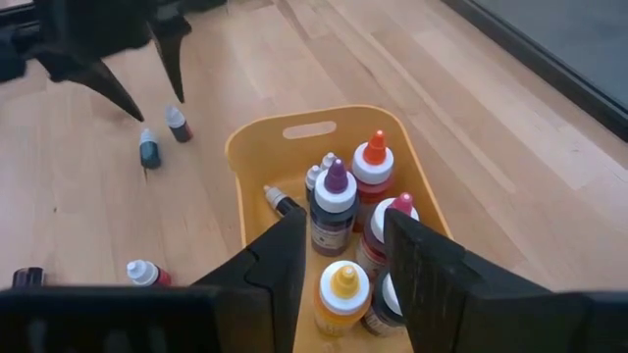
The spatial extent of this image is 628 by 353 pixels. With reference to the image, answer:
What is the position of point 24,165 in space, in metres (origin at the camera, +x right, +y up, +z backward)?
(-0.307, 0.013, -0.336)

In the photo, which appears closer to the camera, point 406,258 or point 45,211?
point 406,258

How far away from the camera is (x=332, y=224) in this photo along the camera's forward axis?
213 mm

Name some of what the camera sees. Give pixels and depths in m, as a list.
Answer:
- tray (257, 137): 0.266 m

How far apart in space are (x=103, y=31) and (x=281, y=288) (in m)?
0.213

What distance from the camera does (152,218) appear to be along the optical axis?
302 millimetres

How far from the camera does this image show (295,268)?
80 mm

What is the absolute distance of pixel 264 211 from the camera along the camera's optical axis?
30.0 cm

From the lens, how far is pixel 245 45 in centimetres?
44.3

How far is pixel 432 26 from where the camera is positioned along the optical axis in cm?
46.5

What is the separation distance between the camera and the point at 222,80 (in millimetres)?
404

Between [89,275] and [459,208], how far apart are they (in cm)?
33.8

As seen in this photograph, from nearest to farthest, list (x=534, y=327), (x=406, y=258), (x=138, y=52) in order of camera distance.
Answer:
(x=534, y=327)
(x=406, y=258)
(x=138, y=52)

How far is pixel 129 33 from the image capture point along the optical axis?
20.3 cm

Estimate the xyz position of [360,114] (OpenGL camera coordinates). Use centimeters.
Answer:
(3.9, 5.4, -27.4)

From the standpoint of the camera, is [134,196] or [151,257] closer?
[151,257]

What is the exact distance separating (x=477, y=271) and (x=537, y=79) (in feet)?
1.448

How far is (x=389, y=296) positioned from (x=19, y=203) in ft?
1.179
